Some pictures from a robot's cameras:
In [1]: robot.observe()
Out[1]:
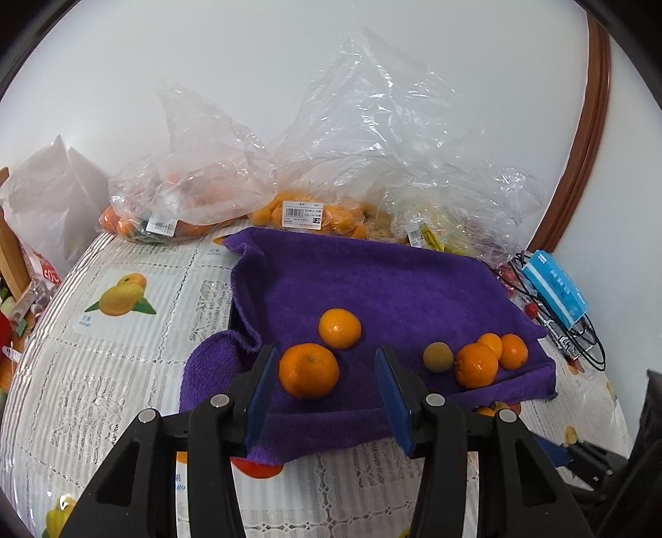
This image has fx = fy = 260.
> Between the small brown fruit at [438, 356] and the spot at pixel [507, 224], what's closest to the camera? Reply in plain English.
The small brown fruit at [438, 356] is the nearer one.
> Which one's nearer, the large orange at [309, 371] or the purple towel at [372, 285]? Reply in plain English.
The large orange.
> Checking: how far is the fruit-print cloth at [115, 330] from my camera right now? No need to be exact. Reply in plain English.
That's 168 mm.
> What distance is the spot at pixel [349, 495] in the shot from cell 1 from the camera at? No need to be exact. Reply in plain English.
I'd estimate 123 mm.
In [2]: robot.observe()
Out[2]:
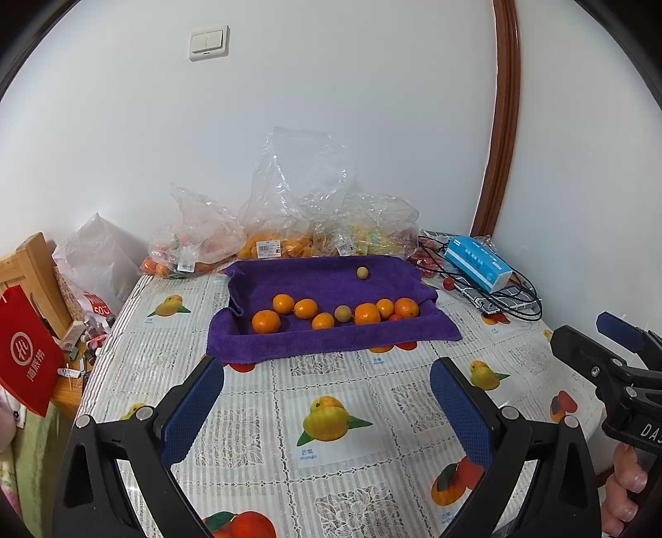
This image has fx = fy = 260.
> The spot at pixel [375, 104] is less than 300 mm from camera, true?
no
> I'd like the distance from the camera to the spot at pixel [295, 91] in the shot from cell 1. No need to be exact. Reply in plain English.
Roughly 302 mm.
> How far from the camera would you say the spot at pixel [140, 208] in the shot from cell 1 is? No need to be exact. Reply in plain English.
Roughly 230 mm from the viewpoint.
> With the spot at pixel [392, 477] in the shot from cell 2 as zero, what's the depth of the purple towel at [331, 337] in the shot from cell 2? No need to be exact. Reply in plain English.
The gap is 137 mm.
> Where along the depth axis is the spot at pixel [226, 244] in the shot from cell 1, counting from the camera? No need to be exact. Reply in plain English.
It's 241 mm away.
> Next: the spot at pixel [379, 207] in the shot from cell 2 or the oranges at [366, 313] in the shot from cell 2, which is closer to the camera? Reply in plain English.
That's the oranges at [366, 313] in the shot from cell 2.
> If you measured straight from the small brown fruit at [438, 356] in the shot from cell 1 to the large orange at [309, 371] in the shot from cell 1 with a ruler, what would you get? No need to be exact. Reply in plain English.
~117 mm
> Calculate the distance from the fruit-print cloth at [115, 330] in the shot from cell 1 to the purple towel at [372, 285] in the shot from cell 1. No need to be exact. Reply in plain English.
Straight line: 273 mm.
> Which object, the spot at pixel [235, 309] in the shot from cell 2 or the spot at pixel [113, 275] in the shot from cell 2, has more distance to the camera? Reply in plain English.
The spot at pixel [113, 275] in the shot from cell 2, it's more distant.
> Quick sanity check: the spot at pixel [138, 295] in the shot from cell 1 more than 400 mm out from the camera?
no
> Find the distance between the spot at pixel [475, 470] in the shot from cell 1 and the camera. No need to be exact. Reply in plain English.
The depth is 139 mm.
